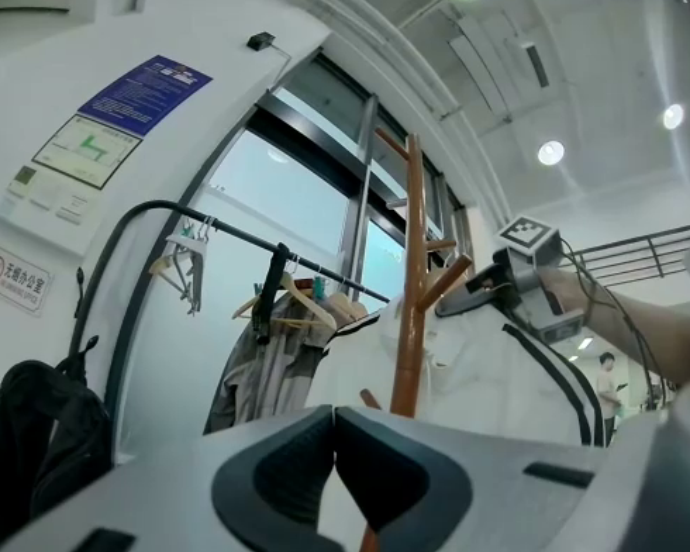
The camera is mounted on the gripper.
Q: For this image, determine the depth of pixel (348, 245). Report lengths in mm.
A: about 1362mm
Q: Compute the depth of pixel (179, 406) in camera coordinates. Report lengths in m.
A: about 0.573m
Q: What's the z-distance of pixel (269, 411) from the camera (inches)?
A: about 19.3in
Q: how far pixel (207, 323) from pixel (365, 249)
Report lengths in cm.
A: about 109.8cm
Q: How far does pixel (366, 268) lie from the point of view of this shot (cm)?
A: about 149.4cm
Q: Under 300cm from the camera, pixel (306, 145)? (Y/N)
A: Y
